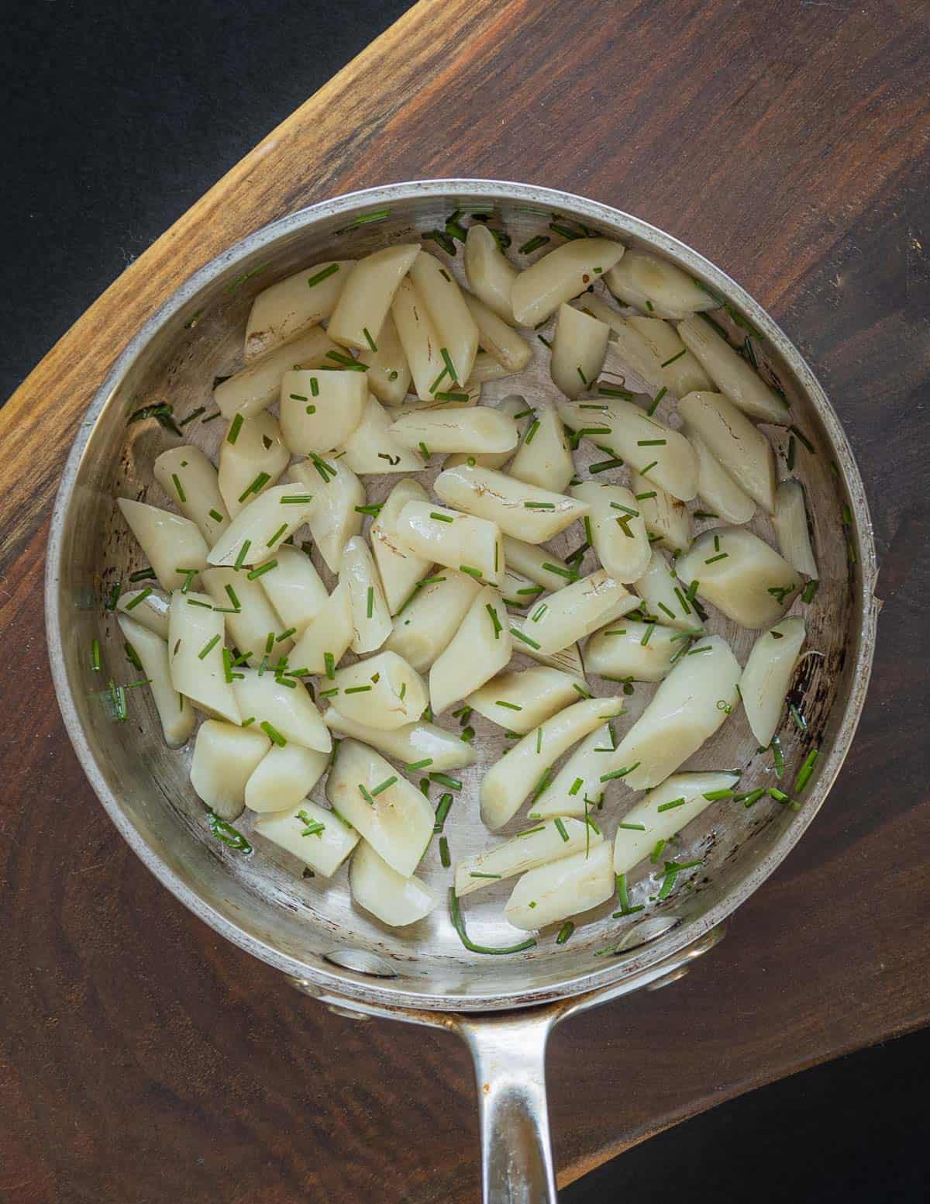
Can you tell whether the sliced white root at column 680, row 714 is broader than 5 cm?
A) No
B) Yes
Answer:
A
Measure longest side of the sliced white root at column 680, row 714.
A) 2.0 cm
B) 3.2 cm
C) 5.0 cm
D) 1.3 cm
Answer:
C
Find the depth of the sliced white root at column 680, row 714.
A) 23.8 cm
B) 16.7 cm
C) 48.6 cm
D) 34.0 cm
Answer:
C
